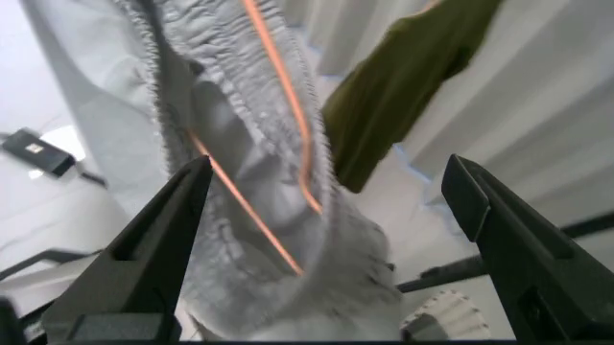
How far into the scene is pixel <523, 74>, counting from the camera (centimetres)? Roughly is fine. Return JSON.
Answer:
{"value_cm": 90}
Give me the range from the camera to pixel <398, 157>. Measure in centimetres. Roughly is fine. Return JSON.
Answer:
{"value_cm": 148}
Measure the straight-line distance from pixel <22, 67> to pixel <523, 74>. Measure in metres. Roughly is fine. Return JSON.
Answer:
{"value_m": 1.80}
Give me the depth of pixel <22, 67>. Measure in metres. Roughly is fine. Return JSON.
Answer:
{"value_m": 1.21}
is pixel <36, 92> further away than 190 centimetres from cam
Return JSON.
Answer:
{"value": false}
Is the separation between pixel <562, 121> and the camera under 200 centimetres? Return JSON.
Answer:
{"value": true}
